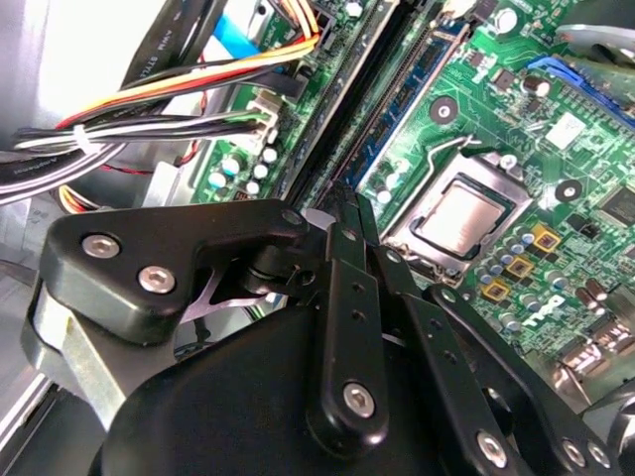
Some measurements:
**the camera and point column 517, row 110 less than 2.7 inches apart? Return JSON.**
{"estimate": false}

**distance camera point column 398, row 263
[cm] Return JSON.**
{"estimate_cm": 13}

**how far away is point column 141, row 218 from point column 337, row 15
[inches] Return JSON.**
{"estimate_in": 4}

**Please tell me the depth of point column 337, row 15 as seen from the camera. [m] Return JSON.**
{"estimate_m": 0.15}

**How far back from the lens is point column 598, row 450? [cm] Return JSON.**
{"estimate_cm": 9}

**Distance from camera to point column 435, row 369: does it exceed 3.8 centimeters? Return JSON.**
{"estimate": true}

